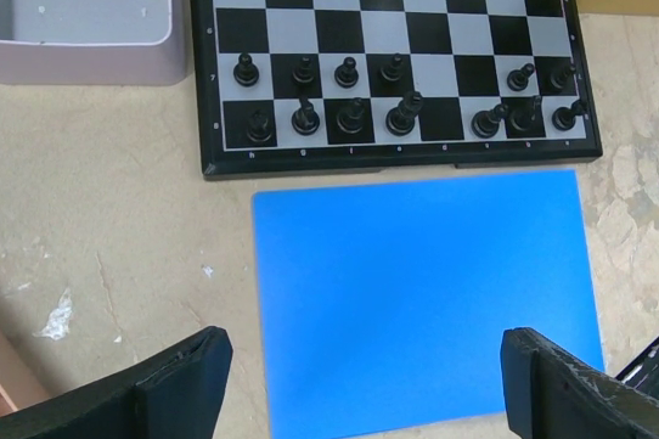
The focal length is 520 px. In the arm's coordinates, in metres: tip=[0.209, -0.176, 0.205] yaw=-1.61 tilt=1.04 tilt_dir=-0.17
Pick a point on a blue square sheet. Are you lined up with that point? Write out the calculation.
Blue square sheet: pixel (411, 266)
Where the gripper would land, going straight down: (320, 346)
Offset right in the picture ≈ 0.058 m
Offset up in the picture ≈ 0.052 m
Picture right, in the arm's axes = (cos(yaw), sin(yaw)) = (cos(-1.61), sin(-1.61)) = (-0.039, -0.999)
Picture up, in the arm's axes = (-sin(yaw), cos(yaw)) = (0.999, -0.039)
Move = offset right × picture right + offset up × picture up = 0.058 × (-0.039, -0.999) + 0.052 × (0.999, -0.039) = (0.050, -0.060) m
Goal = tip + move = (0.209, -0.176) + (0.050, -0.060) = (0.259, -0.236) m
Distance to move = √(0.050² + (-0.060)²) = 0.078 m
Lined up (within 0.02 m)? 0.078 ≥ 0.02, so no
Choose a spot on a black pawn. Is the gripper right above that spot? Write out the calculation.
Black pawn: pixel (486, 120)
Where the gripper would land, going straight down: (320, 346)
Offset right in the picture ≈ 0.107 m
Offset up in the picture ≈ 0.153 m
Picture right, in the arm's axes = (cos(yaw), sin(yaw)) = (cos(-1.61), sin(-1.61)) = (-0.039, -0.999)
Picture up, in the arm's axes = (-sin(yaw), cos(yaw)) = (0.999, -0.039)
Move = offset right × picture right + offset up × picture up = 0.107 × (-0.039, -0.999) + 0.153 × (0.999, -0.039) = (0.149, -0.113) m
Goal = tip + move = (0.209, -0.176) + (0.149, -0.113) = (0.358, -0.289) m
Distance to move = √(0.149² + (-0.113)²) = 0.187 m
Lined up (within 0.02 m)? 0.187 ≥ 0.02, so no
